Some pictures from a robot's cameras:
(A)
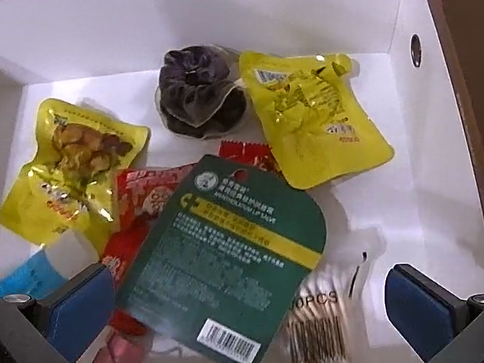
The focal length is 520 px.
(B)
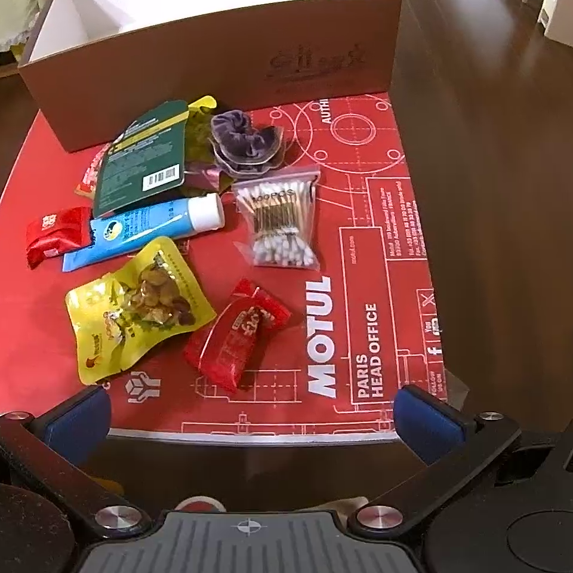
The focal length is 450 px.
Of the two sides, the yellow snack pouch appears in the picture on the left.
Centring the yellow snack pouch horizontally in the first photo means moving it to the left.
